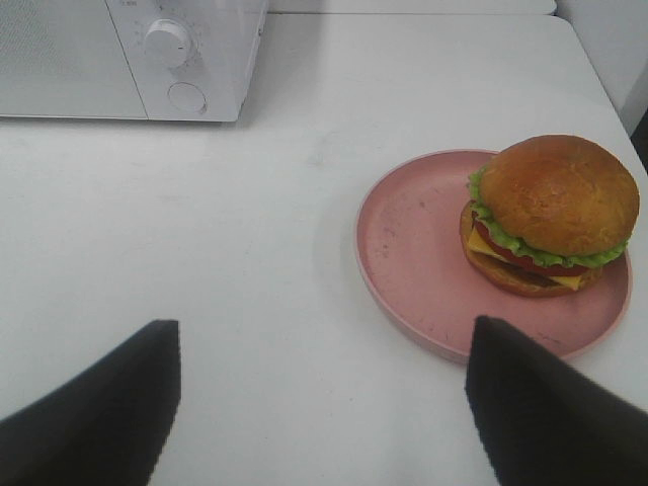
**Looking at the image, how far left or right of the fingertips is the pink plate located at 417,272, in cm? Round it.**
8 centimeters to the right

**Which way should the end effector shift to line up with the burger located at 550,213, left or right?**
right

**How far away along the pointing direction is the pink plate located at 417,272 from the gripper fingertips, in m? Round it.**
approximately 0.27 meters

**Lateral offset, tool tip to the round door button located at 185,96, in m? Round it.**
0.13 meters to the left

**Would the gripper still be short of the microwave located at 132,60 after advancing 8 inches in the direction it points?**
yes

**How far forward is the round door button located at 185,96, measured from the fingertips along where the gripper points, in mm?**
approximately 410 millimeters

